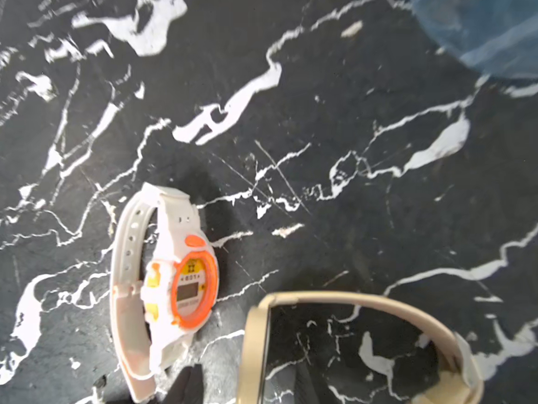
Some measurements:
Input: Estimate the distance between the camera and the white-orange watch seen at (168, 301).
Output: about 3.9 inches
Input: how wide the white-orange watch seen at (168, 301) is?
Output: about 1.6 inches
